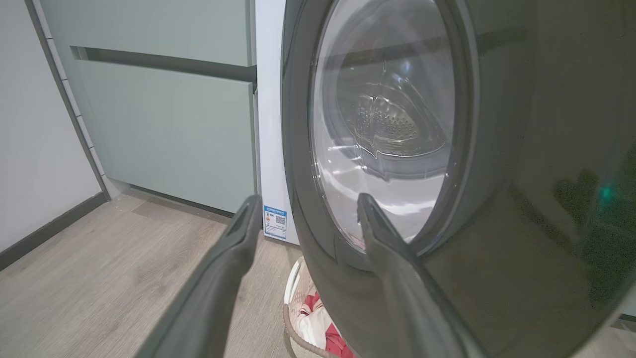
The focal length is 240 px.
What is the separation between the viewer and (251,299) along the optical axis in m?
0.604

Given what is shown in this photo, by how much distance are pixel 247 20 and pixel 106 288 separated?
723mm

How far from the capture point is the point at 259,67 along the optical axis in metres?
0.467

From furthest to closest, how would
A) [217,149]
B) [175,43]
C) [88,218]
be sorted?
[88,218] > [217,149] > [175,43]

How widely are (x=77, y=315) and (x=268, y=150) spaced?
591mm

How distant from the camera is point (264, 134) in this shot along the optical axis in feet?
1.797

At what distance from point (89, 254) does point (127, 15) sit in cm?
64.9

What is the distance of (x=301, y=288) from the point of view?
531mm

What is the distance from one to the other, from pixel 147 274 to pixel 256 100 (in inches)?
21.86

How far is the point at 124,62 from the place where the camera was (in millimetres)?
572

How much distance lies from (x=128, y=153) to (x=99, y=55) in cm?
27.6

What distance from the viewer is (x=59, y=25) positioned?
555mm

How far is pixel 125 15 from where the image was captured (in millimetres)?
492

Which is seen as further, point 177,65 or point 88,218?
point 88,218

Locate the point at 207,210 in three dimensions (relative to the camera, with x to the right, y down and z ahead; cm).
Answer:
(-38.4, 13.0, 85.9)

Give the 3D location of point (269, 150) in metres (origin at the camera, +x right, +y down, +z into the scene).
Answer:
(-0.111, -0.052, 0.566)

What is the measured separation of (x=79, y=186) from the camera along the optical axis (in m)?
0.776

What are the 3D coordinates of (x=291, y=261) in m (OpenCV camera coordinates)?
(-0.074, 0.254, 0.703)

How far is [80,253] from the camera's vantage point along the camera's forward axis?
67.7cm

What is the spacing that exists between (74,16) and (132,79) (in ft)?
0.621

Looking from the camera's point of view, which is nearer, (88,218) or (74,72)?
(74,72)

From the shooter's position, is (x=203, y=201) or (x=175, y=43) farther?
(x=203, y=201)

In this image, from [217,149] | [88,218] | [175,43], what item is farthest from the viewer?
[88,218]
